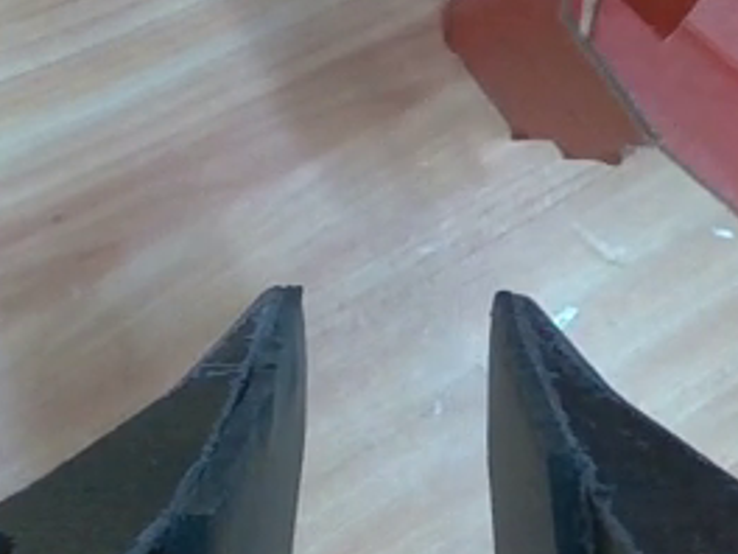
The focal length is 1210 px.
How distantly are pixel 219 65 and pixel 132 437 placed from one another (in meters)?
0.118

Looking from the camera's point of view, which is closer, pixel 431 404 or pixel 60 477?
pixel 60 477

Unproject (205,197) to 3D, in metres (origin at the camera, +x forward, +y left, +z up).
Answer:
(0.205, 0.027, 0.014)

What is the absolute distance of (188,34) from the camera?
20.4 centimetres

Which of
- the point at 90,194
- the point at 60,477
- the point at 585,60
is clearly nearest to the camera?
the point at 60,477

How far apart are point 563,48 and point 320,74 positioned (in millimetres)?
62

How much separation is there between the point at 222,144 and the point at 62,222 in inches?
1.15

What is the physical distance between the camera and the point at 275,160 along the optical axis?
8.18 inches

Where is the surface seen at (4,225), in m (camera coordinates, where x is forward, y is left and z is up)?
(0.197, 0.059, 0.009)

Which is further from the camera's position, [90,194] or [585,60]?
[90,194]

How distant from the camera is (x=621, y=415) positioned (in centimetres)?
10.6

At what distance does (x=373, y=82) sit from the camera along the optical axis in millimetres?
212

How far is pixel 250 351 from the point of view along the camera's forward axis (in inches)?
4.72

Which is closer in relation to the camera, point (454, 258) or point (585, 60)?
point (585, 60)

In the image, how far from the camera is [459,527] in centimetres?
21.6

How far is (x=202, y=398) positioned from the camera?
108 millimetres

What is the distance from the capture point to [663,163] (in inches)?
8.89

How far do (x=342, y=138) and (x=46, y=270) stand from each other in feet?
0.178

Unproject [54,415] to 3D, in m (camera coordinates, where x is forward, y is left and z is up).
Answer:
(0.199, 0.051, -0.022)

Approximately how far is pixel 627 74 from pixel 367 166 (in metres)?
0.053

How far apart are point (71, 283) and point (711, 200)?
11.8 cm

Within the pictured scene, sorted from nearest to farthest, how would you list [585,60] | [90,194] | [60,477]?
[60,477] → [585,60] → [90,194]

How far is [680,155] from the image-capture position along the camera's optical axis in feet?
0.732
